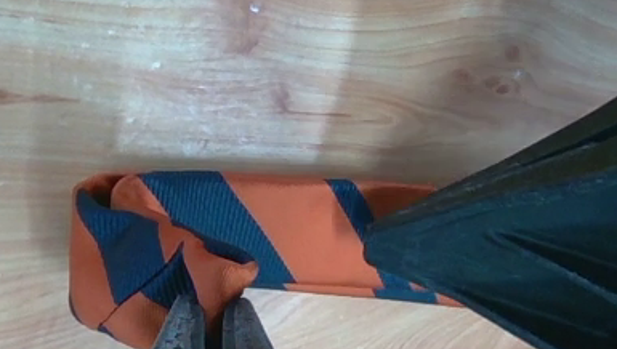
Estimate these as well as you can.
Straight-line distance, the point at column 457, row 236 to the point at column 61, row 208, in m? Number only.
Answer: 0.106
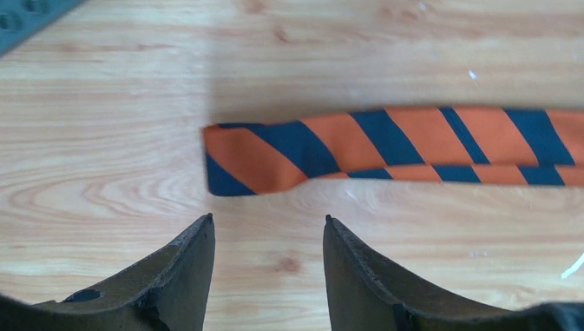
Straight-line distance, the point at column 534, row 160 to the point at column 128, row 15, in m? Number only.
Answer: 0.254
